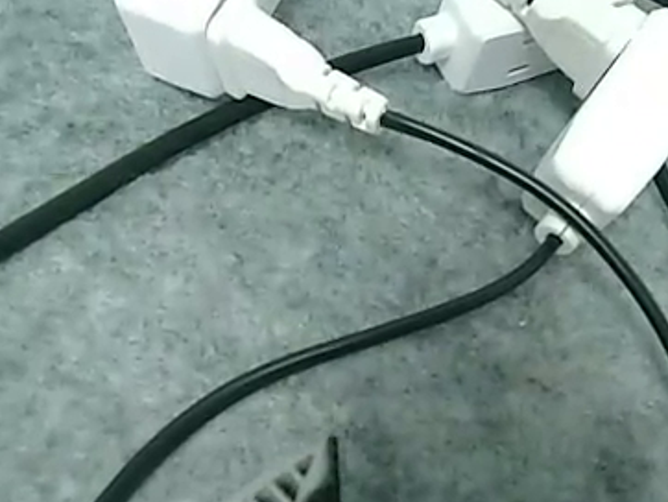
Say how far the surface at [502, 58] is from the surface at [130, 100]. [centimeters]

Best guess: 9.0 centimeters.

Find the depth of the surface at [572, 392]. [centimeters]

About 18.2 centimeters from the camera.

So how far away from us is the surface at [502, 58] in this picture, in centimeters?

Looks like 21.0 centimeters.

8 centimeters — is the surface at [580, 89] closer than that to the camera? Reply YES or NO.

NO.

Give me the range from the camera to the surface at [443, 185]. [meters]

I'd estimate 0.205 meters.

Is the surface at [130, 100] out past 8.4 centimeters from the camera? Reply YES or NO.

YES.

